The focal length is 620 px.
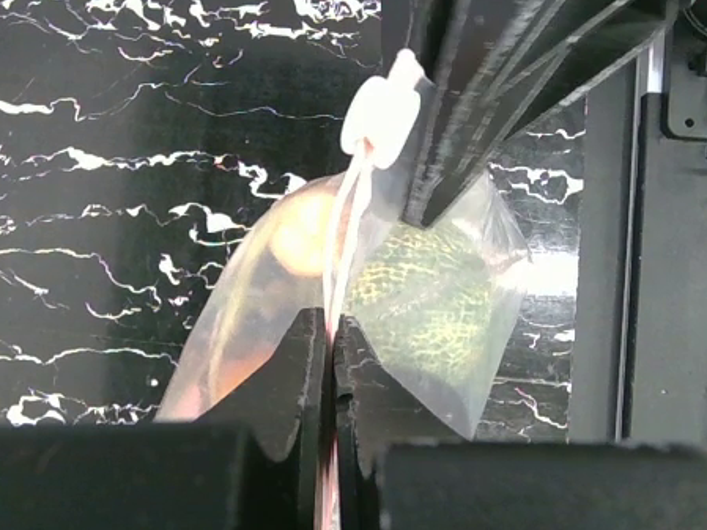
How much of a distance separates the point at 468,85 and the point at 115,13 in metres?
0.41

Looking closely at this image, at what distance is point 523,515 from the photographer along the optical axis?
3.2 cm

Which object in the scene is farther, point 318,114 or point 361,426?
point 318,114

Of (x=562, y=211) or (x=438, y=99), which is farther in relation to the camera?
(x=562, y=211)

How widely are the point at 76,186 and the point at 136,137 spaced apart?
2.22 inches

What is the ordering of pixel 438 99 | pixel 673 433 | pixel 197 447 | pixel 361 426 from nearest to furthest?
pixel 197 447 → pixel 361 426 → pixel 438 99 → pixel 673 433

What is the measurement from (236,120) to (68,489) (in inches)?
16.95

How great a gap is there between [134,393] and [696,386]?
388 mm

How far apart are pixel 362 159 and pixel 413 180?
22 mm

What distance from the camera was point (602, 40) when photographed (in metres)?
0.15

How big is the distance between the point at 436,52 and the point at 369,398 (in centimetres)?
8.5

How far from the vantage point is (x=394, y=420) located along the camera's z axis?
0.09m

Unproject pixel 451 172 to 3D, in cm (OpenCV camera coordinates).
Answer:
(2.3, -2.2, 14.6)

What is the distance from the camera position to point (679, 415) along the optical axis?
419 mm

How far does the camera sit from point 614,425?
16.63 inches

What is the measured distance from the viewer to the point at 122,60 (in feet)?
1.46

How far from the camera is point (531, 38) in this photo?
0.390 ft

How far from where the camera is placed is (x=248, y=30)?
1.457ft

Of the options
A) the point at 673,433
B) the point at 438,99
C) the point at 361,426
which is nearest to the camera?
the point at 361,426

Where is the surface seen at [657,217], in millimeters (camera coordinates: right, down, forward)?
(211, -33, 428)

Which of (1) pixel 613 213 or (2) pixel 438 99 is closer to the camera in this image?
(2) pixel 438 99

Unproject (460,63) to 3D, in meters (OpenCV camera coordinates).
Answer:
(0.022, -0.042, 0.127)

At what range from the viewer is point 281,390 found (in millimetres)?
96
